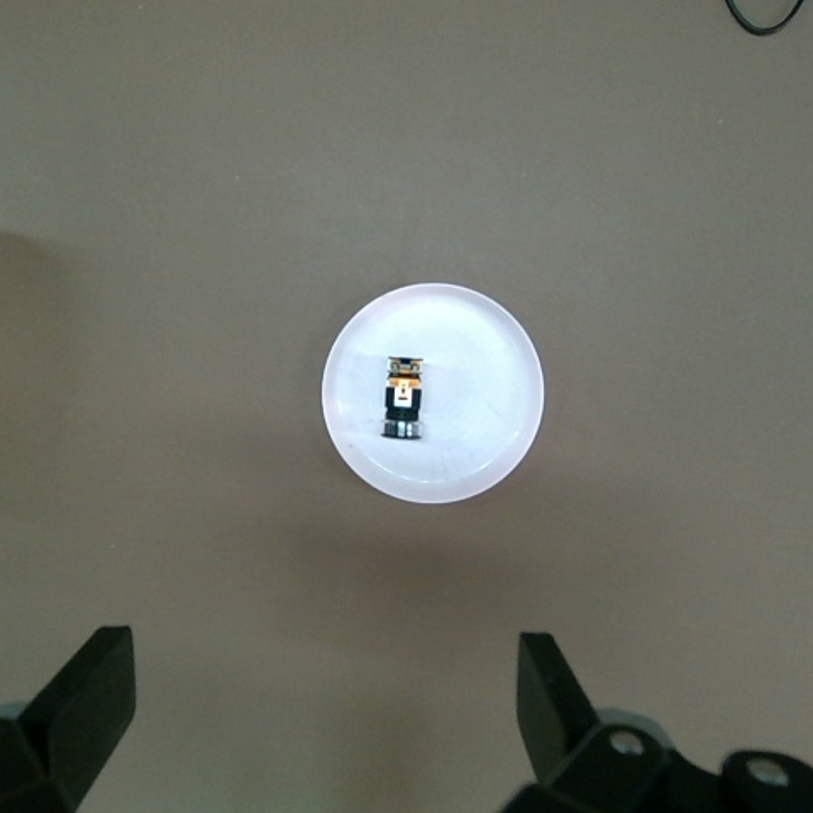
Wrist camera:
<question>How wide is the plate @ [481, 380], so I know how far to open the claw? No need to be exact.</question>
<answer>~0.18 m</answer>
<question>distance from camera to the plate @ [481, 380]? No need to be exact.</question>
<answer>~0.55 m</answer>
